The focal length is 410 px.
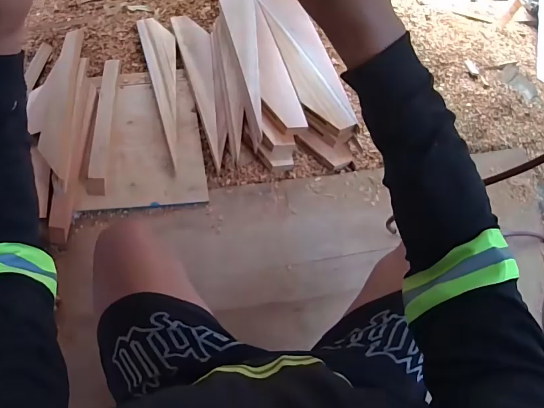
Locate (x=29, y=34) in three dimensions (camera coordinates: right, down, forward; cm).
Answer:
(-81.9, -58.3, 113.9)

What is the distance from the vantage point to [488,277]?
30.2 centimetres

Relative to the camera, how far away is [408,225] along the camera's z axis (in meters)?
0.36

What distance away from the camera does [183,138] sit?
1.04 meters

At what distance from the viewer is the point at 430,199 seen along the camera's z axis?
1.067ft

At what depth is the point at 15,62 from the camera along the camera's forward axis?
0.896 feet

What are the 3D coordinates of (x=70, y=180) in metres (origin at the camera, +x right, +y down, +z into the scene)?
(-0.493, -0.053, 0.918)

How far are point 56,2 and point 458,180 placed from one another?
4.769 feet

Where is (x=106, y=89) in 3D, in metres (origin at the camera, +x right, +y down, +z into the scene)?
(-0.461, -0.322, 1.052)

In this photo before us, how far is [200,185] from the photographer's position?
100.8 centimetres

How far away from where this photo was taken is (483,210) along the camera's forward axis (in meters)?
0.33

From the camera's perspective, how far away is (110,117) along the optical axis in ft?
3.39

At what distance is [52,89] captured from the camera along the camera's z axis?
3.143ft
